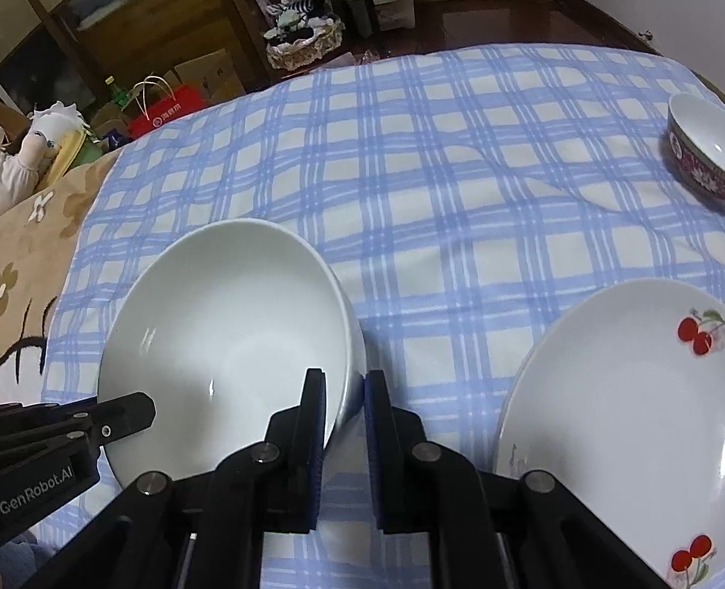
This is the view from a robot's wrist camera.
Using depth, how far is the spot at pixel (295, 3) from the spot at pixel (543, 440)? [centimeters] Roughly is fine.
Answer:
Around 141cm.
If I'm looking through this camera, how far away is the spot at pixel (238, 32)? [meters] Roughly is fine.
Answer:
Around 1.02m.
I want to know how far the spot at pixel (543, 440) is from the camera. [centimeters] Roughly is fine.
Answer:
Around 16cm.
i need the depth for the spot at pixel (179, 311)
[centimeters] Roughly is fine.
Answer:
Around 18cm.
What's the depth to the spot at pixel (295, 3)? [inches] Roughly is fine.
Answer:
Around 39in.
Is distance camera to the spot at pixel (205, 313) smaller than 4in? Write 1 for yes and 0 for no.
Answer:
0
